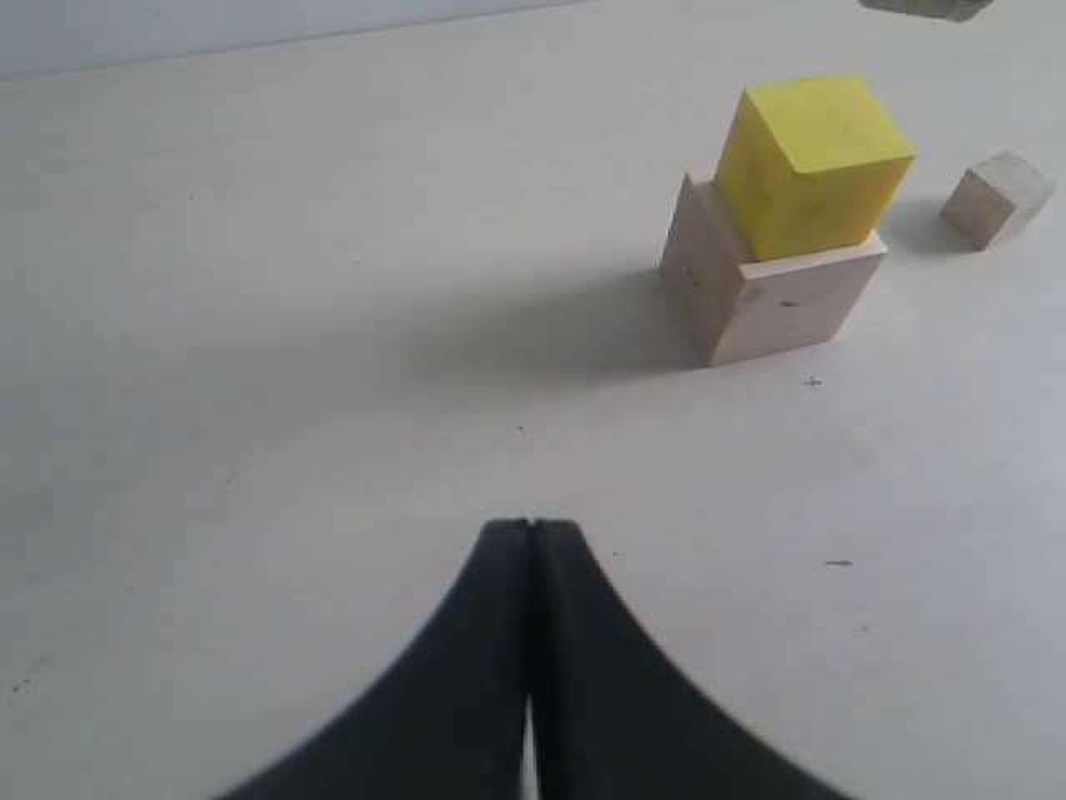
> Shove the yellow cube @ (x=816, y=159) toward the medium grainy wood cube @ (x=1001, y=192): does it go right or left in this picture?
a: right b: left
a
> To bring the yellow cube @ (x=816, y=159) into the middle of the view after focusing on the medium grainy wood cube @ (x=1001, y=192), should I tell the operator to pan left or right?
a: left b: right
a
